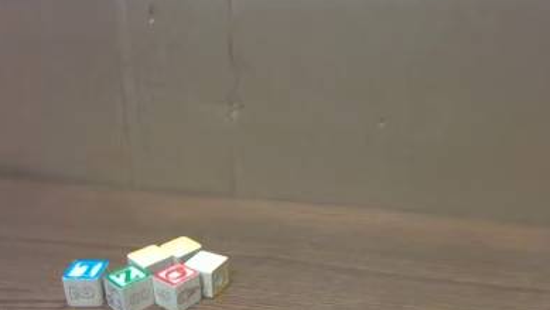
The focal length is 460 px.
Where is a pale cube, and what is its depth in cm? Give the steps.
Pixel: (82, 280)
Endpoints: (85, 259), (85, 306)
Apparent size = 306 - 259 = 47 px
Real size ≈ 4.1 cm
Distance = focal length · real size / apparent size = 460 · 4.1 / 47 = 40.1 cm
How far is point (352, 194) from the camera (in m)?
0.627
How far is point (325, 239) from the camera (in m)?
0.544
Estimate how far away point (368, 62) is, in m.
0.554
